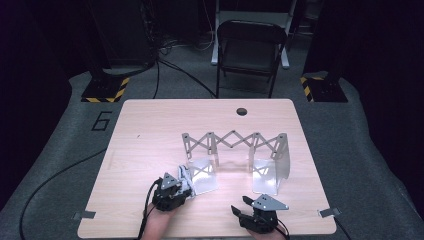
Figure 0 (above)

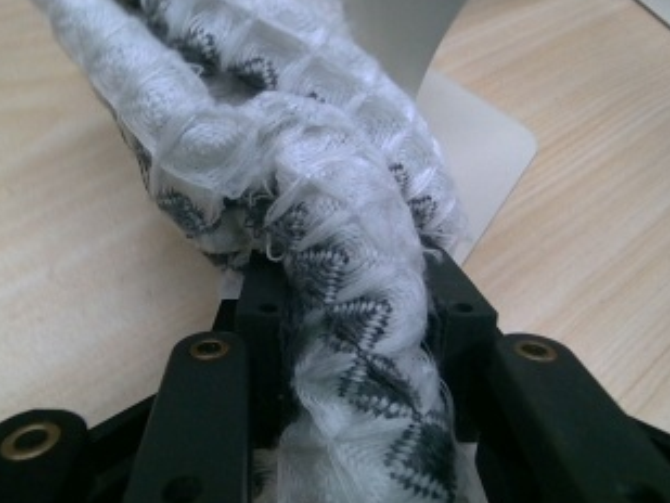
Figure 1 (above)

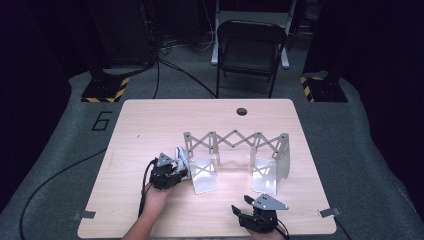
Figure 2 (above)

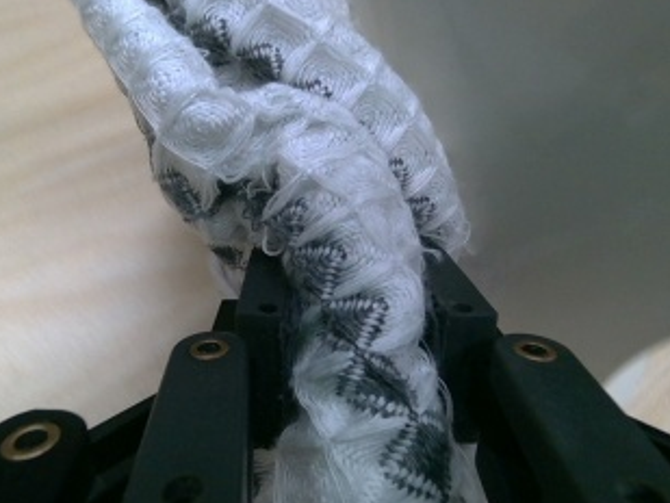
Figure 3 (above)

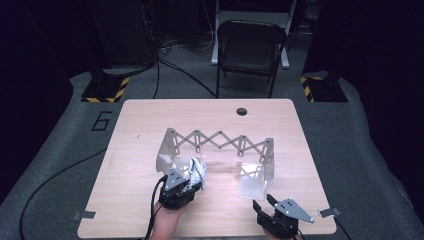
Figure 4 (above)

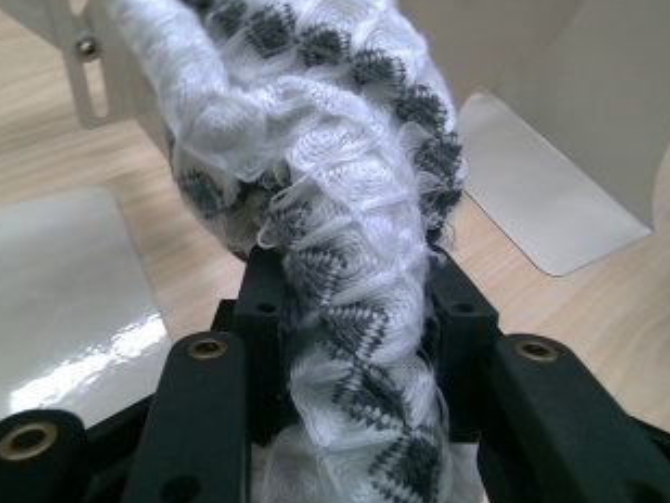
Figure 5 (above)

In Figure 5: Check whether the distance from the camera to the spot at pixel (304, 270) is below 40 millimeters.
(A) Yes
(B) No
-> B
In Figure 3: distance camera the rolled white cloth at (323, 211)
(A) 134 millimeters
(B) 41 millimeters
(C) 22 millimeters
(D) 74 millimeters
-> D
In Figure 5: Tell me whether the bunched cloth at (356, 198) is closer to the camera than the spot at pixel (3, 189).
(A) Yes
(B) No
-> A
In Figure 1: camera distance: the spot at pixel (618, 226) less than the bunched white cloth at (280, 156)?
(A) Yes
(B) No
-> B
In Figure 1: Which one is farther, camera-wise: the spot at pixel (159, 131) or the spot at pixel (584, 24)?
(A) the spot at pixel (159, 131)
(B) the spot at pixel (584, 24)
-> B
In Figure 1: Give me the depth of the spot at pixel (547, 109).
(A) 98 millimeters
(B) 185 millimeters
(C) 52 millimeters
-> B
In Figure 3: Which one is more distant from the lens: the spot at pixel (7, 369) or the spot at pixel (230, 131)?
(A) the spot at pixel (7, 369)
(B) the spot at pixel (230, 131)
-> A
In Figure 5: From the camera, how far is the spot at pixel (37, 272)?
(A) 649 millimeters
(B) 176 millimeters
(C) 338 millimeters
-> B
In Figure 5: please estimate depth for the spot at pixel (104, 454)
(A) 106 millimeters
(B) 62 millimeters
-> B
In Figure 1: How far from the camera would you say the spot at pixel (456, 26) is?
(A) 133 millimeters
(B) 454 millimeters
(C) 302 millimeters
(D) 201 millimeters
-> D
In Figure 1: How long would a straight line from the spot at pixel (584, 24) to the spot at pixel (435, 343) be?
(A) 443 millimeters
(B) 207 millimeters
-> B
